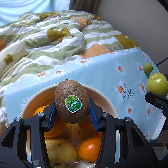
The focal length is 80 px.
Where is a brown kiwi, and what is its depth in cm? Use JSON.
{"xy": [72, 101], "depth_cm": 9.1}
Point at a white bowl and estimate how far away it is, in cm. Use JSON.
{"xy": [104, 96], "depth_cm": 14.9}
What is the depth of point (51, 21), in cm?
61.3
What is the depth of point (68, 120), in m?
0.090
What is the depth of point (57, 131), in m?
0.105
